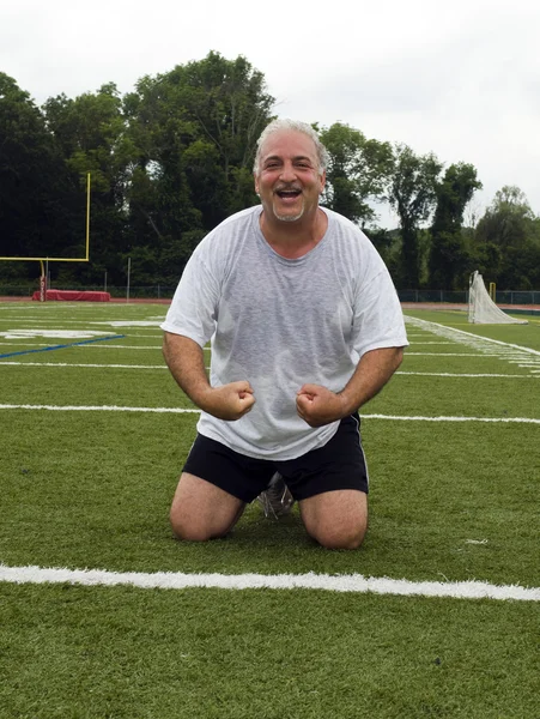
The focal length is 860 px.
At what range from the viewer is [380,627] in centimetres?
230

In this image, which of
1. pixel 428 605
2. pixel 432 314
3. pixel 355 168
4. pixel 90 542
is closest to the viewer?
pixel 428 605

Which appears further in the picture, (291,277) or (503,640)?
(291,277)

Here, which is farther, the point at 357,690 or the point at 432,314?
the point at 432,314

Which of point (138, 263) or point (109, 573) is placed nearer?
point (109, 573)

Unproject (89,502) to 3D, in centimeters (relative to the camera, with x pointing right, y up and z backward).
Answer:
(-75, -60, -358)

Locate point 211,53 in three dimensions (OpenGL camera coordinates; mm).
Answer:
(-4820, 25132, -70625)

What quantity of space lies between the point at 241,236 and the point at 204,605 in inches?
55.2

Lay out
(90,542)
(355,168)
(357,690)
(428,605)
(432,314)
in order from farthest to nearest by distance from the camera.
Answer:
(355,168)
(432,314)
(90,542)
(428,605)
(357,690)

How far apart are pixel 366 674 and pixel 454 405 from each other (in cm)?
469

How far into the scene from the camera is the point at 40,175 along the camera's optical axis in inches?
2181

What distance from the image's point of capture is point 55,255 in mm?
57000

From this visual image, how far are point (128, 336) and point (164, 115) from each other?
5298 cm

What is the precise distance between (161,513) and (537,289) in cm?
6832

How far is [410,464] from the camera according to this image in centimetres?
446

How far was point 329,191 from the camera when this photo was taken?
6638cm

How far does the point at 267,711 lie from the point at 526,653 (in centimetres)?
72

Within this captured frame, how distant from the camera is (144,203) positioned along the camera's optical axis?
58594mm

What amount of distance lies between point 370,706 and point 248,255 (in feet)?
5.79

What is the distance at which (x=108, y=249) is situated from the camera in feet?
186

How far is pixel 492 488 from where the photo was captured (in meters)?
3.95

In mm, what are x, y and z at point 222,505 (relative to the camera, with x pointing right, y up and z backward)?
(-178, -542, -3201)

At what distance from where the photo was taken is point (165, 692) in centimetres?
192
